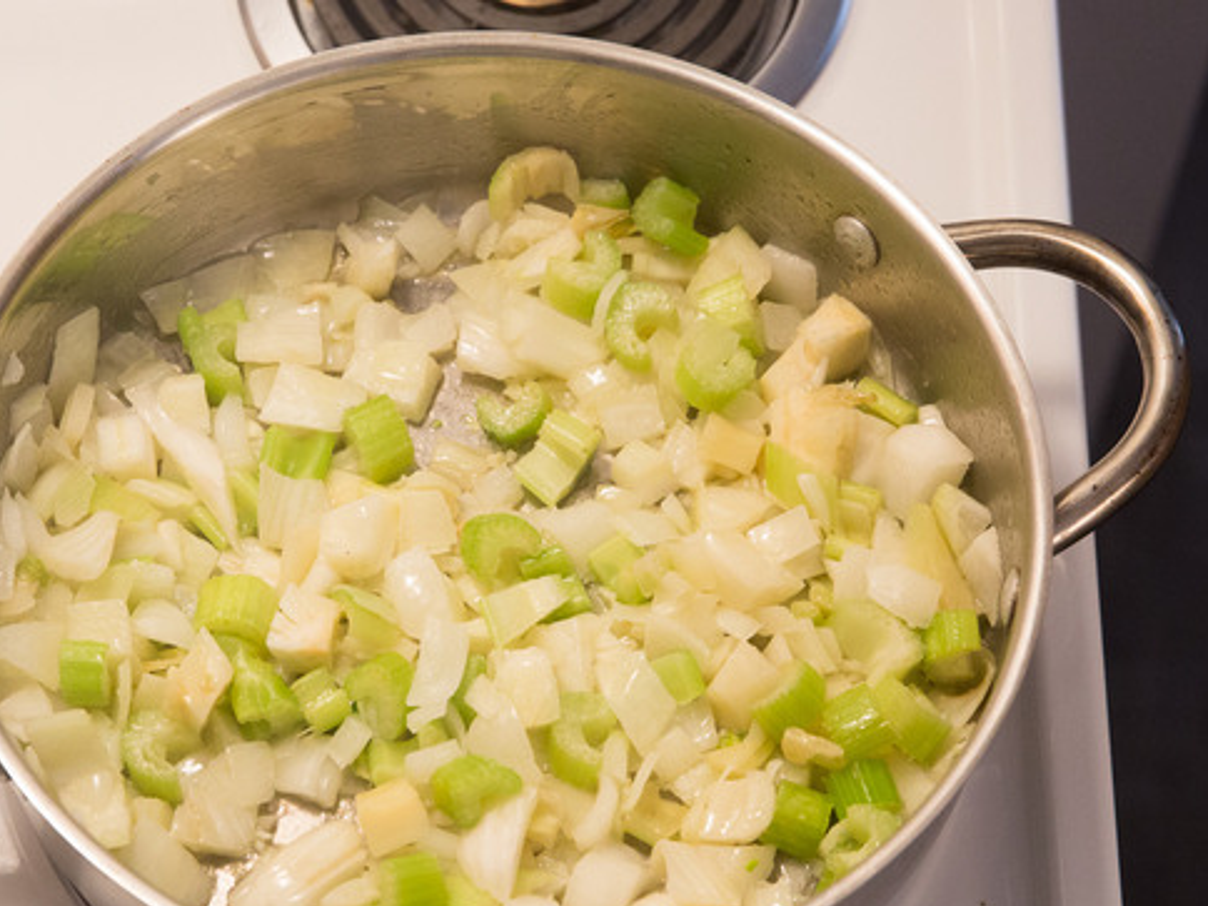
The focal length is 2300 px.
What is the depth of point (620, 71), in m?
0.609
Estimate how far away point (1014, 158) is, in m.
0.645
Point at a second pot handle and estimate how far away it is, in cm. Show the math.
Position in the image: (1146, 340)
Endpoints: (1052, 223), (1144, 485)
Apparent size = sqrt((1144 - 1052)**2 + (485 - 223)**2) = 278 px
Actual size ~ 6.8 cm
Depth = focal length * actual size / apparent size = 2300 * 6.8 / 278 = 56.3 cm
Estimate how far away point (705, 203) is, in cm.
66.1
